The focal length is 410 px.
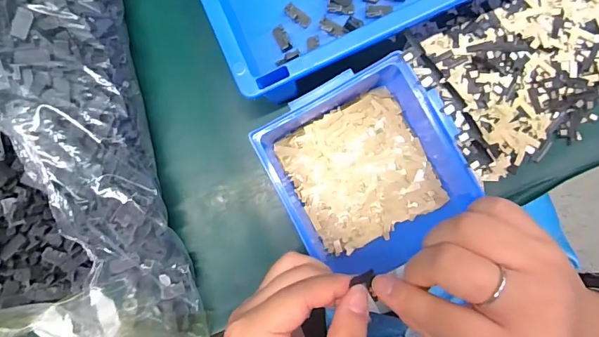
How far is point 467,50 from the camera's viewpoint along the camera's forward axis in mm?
330

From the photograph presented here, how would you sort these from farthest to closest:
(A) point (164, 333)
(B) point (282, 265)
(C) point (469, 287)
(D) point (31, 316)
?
(A) point (164, 333), (D) point (31, 316), (B) point (282, 265), (C) point (469, 287)

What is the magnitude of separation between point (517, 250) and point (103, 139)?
0.273 m

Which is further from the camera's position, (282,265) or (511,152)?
(511,152)

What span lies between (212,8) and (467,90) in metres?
0.206

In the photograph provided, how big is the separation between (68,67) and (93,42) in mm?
28

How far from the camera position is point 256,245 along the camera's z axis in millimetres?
345

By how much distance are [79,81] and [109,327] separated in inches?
7.64

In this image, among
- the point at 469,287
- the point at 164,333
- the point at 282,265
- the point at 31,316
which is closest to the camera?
the point at 469,287

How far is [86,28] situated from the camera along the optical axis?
30.3 cm

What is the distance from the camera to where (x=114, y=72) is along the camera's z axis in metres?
0.313

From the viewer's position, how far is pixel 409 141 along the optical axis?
0.327 metres

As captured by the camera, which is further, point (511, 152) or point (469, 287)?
point (511, 152)

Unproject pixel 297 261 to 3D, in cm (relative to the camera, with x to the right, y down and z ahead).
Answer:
(-0.2, 5.7, 25.2)

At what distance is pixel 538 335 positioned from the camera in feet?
0.565

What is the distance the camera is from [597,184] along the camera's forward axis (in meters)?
1.027

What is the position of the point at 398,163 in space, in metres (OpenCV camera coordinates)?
(0.079, -0.004, 0.325)

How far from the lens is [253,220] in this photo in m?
0.347

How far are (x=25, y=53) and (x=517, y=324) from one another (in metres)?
0.338

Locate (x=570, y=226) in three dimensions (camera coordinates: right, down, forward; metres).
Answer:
(0.687, 0.147, 1.036)

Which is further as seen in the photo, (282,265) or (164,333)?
(164,333)

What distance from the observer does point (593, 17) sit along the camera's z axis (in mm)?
324

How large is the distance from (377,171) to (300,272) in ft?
0.392
